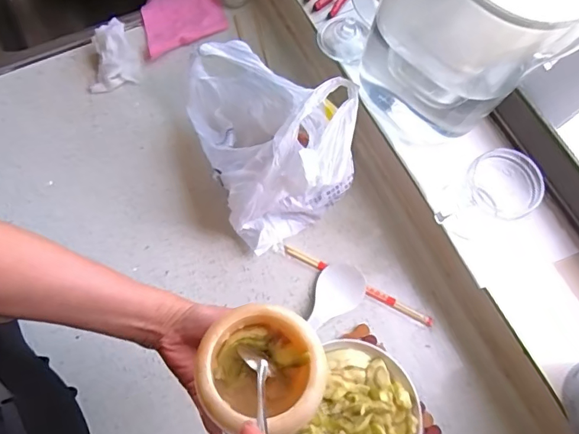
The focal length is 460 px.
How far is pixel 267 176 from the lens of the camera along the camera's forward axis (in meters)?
0.560

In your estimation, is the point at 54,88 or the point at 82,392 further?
the point at 54,88

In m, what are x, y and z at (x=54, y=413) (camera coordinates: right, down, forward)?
(-0.222, 0.185, 0.422)

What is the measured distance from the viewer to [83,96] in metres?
0.732

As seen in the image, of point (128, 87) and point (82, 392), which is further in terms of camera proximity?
point (128, 87)

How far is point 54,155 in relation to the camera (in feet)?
2.265

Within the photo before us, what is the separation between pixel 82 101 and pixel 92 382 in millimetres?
436

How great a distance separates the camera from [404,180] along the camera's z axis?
2.216 ft

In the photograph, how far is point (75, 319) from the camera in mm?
412

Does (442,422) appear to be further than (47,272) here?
Yes

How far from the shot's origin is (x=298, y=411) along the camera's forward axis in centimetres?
34.3

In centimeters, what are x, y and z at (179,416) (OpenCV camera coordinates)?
(-14.2, 25.7, 58.6)

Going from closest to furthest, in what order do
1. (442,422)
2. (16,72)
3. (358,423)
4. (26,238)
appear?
(26,238)
(358,423)
(442,422)
(16,72)

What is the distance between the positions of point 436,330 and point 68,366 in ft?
1.657

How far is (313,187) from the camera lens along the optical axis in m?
0.568

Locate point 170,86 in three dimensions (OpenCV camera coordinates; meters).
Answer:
(-0.198, -0.216, 0.751)

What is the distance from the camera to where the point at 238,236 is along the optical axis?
675mm

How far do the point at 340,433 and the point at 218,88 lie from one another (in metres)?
0.502

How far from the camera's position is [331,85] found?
22.67 inches

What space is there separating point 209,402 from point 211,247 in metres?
0.345

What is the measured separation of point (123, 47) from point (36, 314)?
0.502 metres

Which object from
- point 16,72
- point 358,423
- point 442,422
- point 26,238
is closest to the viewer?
point 26,238
